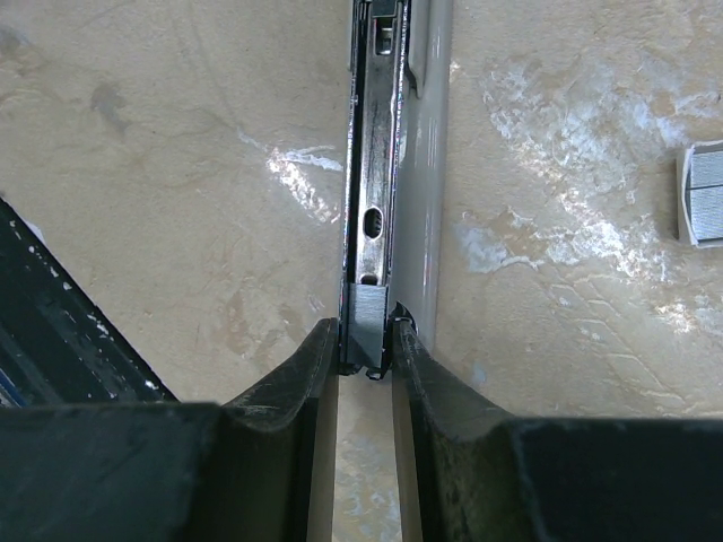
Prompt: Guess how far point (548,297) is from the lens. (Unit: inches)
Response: 6.2in

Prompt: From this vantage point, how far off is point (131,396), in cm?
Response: 19.7cm

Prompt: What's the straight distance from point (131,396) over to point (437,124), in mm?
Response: 173mm

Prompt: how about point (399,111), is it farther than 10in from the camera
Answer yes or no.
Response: No

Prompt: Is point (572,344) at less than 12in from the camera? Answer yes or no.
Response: Yes

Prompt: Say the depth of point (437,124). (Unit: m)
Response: 0.153m

